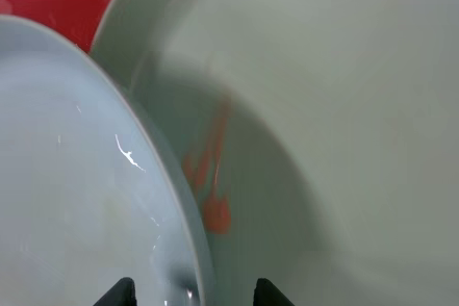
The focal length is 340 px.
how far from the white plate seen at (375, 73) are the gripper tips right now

about 8.7 cm

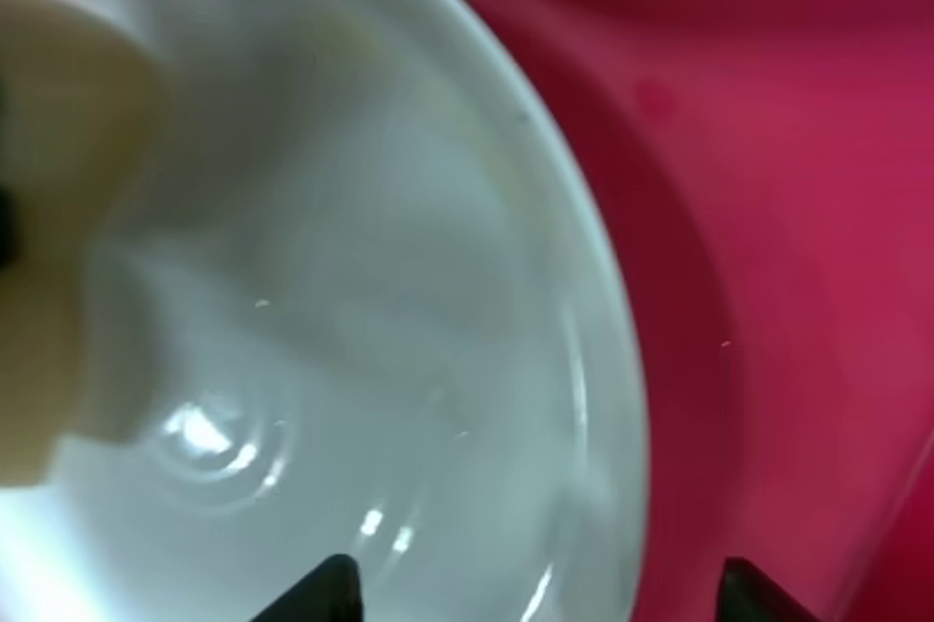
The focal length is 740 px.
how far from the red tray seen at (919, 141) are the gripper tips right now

about 8.1 cm

